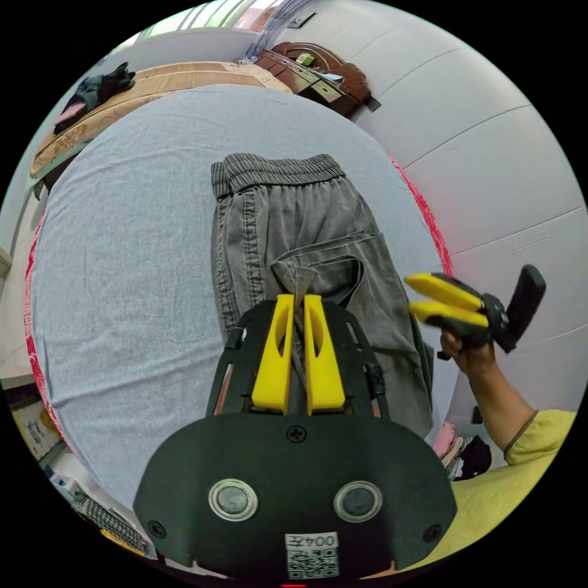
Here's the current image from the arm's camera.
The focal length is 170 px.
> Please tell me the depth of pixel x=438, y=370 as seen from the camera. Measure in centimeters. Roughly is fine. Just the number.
38
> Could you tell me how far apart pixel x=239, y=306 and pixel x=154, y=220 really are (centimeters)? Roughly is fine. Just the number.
13
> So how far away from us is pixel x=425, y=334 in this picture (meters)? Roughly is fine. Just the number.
0.35
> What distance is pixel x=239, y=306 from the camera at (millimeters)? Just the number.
132
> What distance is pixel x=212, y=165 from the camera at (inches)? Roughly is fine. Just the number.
6
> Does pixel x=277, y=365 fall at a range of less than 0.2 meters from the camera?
yes
